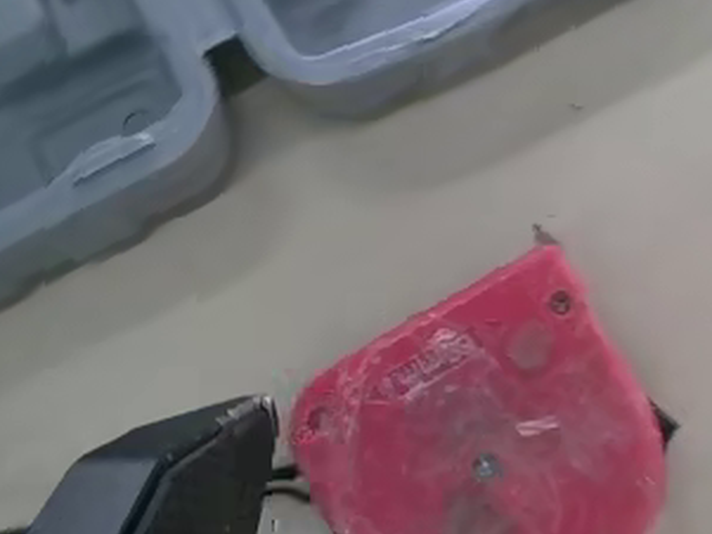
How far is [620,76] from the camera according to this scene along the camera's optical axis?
0.18 m

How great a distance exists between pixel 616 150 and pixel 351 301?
0.06m

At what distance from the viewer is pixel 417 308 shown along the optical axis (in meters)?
0.17

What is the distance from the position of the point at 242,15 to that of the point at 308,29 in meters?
0.01

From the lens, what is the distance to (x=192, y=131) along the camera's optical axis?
16.9 centimetres

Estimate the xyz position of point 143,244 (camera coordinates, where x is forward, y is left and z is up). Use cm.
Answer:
(18.7, 4.0, 0.4)

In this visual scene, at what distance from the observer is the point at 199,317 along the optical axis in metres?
0.18

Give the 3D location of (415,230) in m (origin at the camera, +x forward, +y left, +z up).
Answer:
(0.178, -0.012, 0.007)

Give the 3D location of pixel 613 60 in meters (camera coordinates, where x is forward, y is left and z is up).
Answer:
(0.182, -0.051, 0.041)

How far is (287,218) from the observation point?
0.18 meters

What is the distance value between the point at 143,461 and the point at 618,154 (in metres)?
0.12

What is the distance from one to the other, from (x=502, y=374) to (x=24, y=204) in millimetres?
86

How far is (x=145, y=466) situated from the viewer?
0.255 feet

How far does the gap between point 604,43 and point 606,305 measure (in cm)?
5.4

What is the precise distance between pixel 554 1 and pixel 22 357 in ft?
0.39

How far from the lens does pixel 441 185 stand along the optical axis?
0.18m

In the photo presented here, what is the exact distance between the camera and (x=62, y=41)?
192mm

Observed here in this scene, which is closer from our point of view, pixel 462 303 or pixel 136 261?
pixel 462 303

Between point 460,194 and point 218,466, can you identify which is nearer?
point 218,466

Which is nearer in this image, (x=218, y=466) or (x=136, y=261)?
(x=218, y=466)

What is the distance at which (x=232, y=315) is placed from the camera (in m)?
0.18

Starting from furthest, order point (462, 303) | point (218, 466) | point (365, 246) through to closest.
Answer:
point (365, 246)
point (462, 303)
point (218, 466)

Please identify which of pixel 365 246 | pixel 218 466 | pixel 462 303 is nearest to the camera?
pixel 218 466
